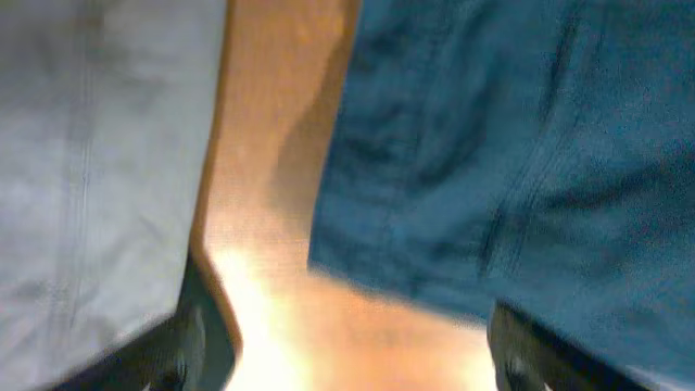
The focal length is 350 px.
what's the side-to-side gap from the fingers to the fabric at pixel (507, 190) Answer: 0.086 metres to the right
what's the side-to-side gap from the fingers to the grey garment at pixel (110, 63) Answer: 0.112 metres to the left
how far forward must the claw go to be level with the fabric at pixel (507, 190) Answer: 0.100 metres
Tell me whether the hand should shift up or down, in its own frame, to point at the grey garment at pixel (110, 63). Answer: up
